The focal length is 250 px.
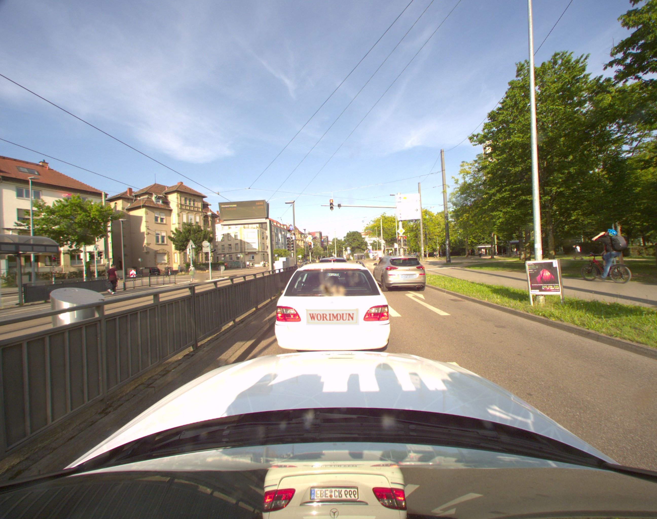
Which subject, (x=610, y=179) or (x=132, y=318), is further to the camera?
(x=610, y=179)

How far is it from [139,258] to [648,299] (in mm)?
57678

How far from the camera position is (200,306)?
3.88 meters

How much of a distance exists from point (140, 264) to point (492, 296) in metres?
54.5

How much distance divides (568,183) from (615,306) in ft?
35.1

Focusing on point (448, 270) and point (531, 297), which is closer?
point (531, 297)

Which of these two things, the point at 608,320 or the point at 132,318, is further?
the point at 608,320

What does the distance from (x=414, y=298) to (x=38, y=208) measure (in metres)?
38.7

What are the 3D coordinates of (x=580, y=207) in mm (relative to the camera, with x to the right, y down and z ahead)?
(13404, -2688, 13347)

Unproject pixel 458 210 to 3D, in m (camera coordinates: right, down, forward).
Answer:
(12.29, -4.61, 24.12)

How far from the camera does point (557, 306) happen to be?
19.9ft

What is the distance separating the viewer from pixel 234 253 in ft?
250

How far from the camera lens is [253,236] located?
75230 mm

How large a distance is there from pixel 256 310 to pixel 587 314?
7575 mm

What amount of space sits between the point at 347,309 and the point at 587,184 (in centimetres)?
1884

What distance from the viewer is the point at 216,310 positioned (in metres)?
4.37

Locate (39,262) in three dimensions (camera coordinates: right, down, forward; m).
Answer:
(-38.74, 0.58, 32.49)

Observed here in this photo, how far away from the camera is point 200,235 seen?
136 feet

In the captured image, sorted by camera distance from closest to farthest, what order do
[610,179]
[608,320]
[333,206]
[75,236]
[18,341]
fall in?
[608,320] → [18,341] → [610,179] → [333,206] → [75,236]

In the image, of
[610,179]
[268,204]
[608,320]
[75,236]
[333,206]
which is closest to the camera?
[608,320]

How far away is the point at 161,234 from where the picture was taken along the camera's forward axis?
4630 cm

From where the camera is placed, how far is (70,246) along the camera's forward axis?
1180 inches

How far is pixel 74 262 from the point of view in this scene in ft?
112
